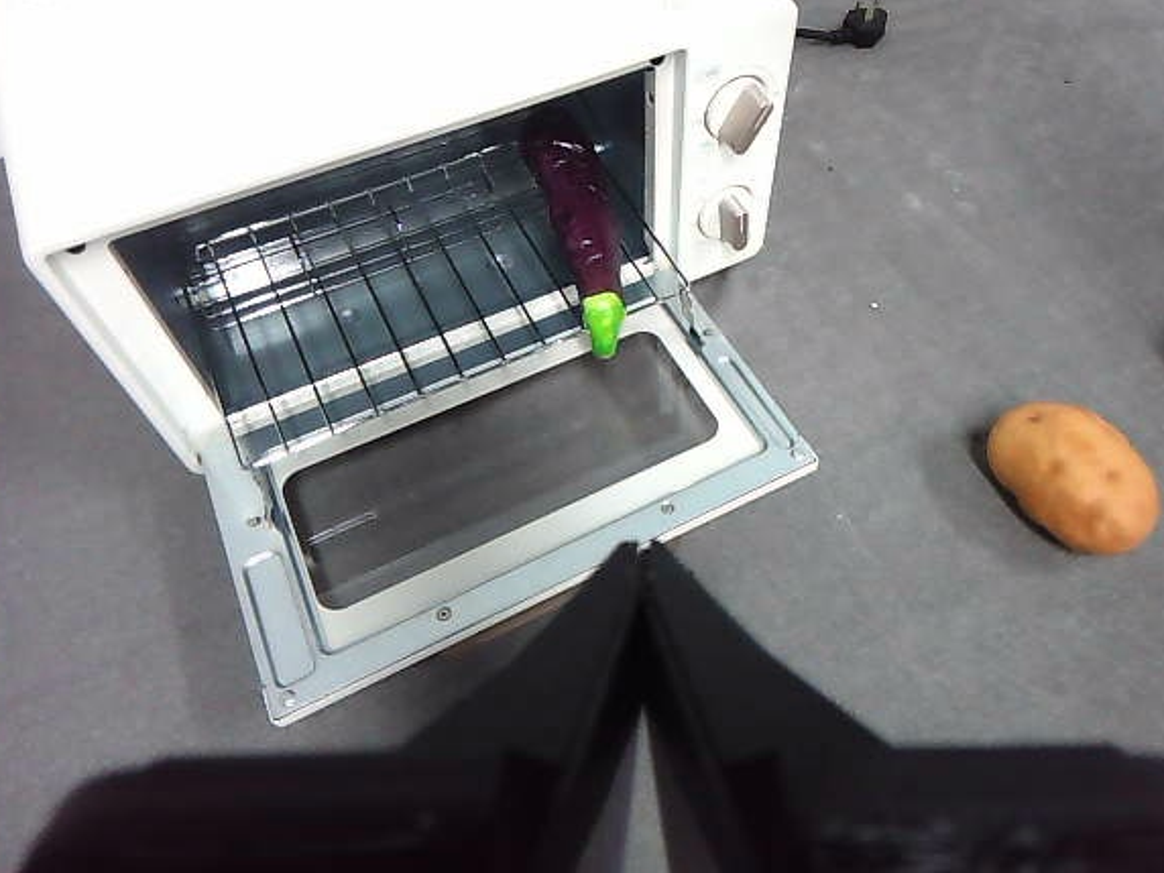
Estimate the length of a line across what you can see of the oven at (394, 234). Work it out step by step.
Actual span ≈ 36.3 cm
Edges: (110, 372), (795, 40)
Span in the image = √((795 - 110)² + (372 - 40)²) = 761 px
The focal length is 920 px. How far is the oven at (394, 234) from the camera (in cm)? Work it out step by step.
Distance from the camera = focal length × actual span / span in the image = 920 × 36.3 / 761 = 43.9 cm
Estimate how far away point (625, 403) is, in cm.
56.4
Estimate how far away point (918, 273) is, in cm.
62.3
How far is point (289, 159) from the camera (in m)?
0.39
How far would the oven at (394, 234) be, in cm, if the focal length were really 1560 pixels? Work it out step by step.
Distance from the camera = focal length × actual span / span in the image = 1560 × 36.3 / 761 = 74.4 cm
